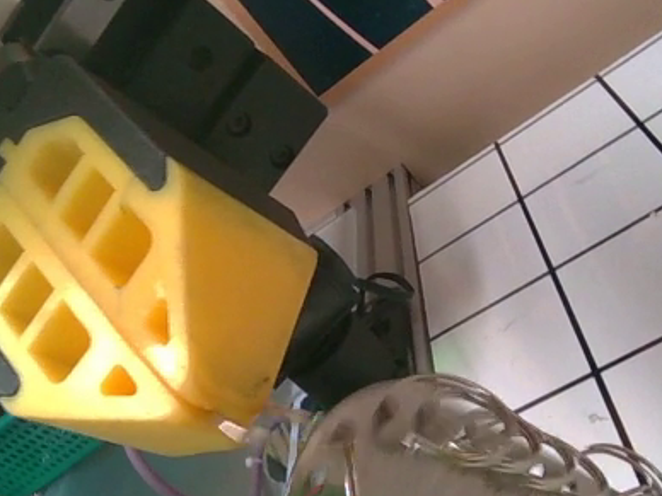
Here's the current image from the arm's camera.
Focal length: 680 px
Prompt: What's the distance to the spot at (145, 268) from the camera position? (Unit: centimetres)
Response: 10.3 cm

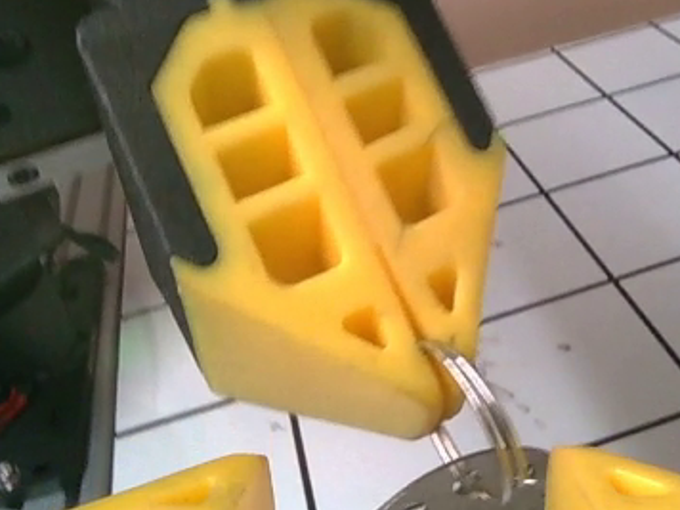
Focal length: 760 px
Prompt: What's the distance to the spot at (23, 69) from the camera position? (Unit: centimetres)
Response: 12.3 cm

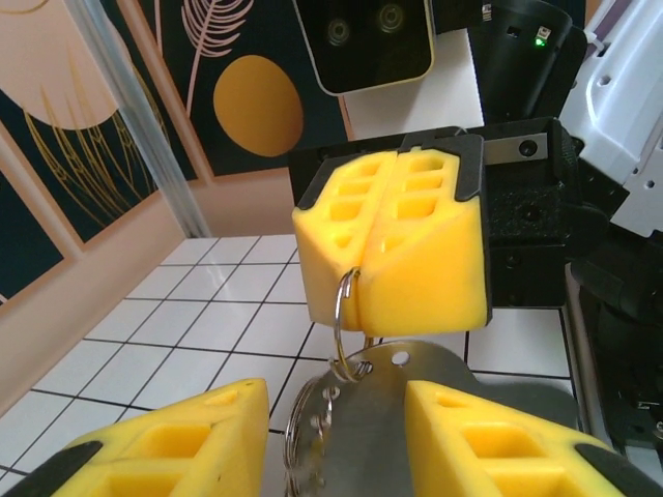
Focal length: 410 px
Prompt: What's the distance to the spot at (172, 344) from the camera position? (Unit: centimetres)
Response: 59.7 cm

